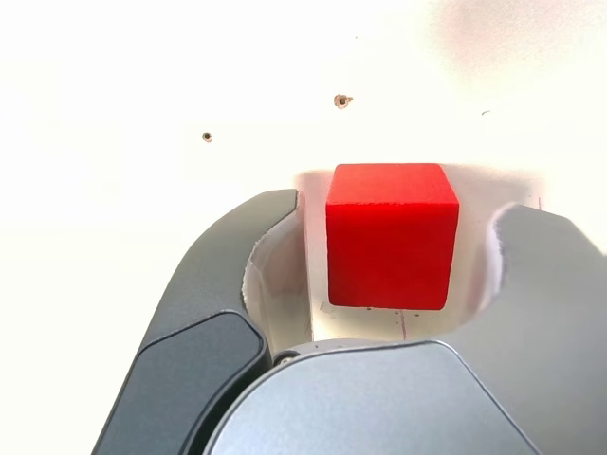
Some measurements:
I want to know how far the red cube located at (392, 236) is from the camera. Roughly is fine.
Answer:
That's 4 inches.
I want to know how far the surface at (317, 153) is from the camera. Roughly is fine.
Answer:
That's 6 inches.
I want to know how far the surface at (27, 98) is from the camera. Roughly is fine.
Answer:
That's 6 inches.
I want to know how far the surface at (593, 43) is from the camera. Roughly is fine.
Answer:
That's 5 inches.
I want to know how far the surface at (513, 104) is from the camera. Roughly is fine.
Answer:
That's 5 inches.
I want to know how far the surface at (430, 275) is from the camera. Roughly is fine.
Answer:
That's 5 inches.
